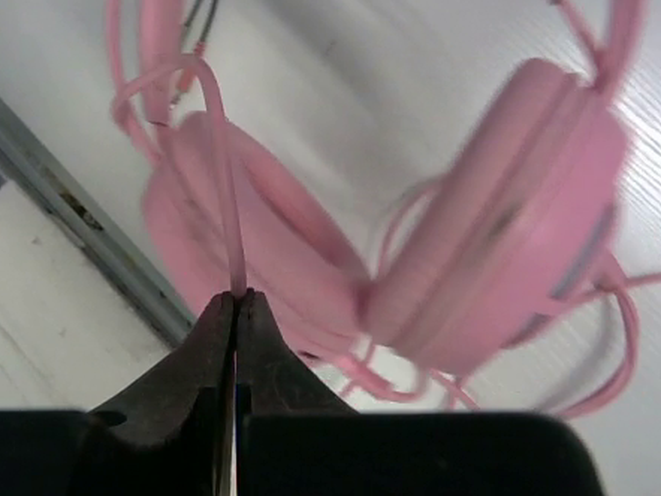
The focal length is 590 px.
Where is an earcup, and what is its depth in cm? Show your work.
Position in the image: (519, 208)
Opposite edges: (425, 365), (597, 102)
Span in pixels = √((597 - 425)² + (365 - 102)²) = 314 px
Real span ≈ 9.1 cm
Depth = focal length · real span / span in pixels = 590 · 9.1 / 314 = 17.1 cm
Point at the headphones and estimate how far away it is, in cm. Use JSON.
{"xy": [506, 250], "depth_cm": 16.2}
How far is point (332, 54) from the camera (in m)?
0.369
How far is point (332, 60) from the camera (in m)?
0.370
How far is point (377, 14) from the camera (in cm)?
36.0
